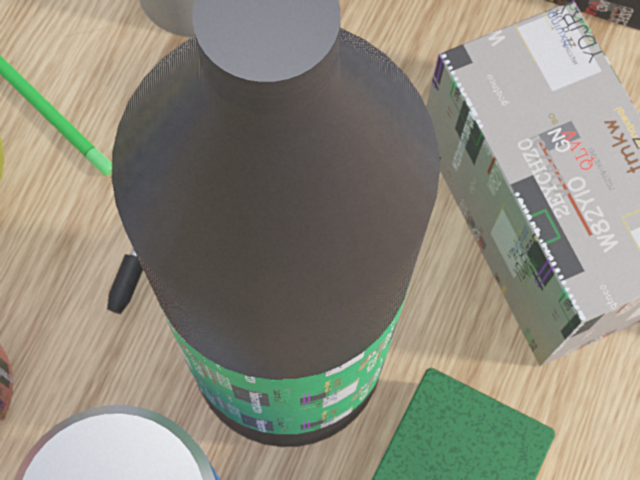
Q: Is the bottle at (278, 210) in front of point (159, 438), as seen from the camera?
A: yes
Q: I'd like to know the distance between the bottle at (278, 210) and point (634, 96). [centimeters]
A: approx. 35.3cm
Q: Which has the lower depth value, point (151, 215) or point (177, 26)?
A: point (151, 215)
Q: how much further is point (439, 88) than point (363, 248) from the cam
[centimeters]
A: approx. 21.8cm
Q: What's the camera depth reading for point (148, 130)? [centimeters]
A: approx. 28.0cm
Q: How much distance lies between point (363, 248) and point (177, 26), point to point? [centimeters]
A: approx. 31.4cm
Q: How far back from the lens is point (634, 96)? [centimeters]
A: approx. 56.8cm
